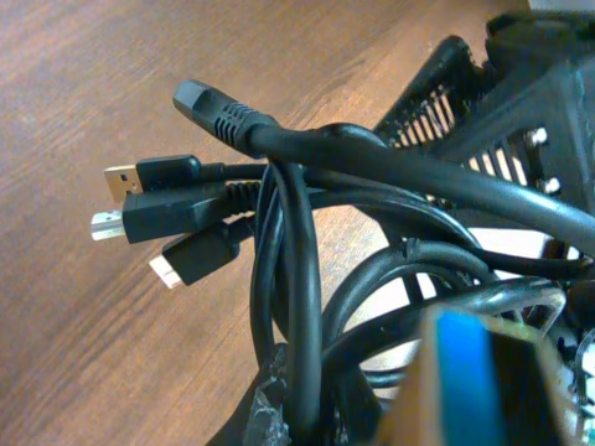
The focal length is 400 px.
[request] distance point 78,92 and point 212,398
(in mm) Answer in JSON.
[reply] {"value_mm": 344}
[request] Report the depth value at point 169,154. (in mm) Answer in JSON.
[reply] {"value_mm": 421}
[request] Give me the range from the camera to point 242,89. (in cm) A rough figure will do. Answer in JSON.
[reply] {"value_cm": 48}
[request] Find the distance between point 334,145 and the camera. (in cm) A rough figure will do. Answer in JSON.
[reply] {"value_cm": 9}
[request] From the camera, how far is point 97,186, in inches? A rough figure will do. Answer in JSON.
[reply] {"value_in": 15}
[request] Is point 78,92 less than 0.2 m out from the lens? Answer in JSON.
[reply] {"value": false}
